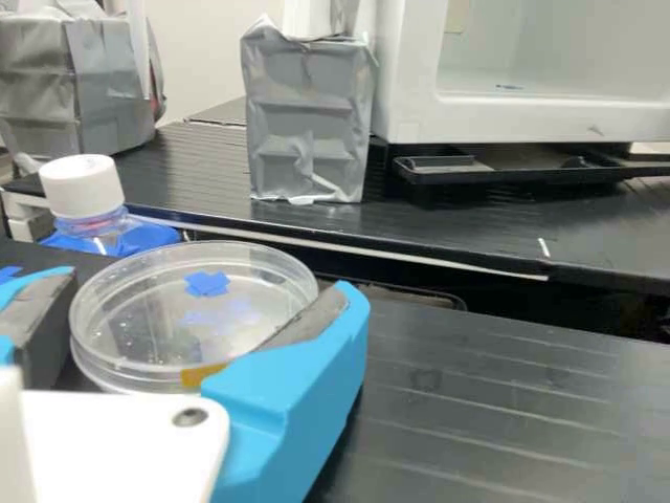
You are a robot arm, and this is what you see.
1. Determine whether the spot at pixel (107, 51) or the spot at pixel (456, 256) is closer to the camera.
The spot at pixel (456, 256).
2. Let me know the depth of the spot at pixel (364, 254). Use centimetres.
30.5 centimetres.
3. I'd like the distance from the camera to the capped bottle. Use centimetres. Don't guess: give "n/a" if it isn't shown.
26.0 centimetres.
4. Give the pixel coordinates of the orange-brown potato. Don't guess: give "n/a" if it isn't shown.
n/a
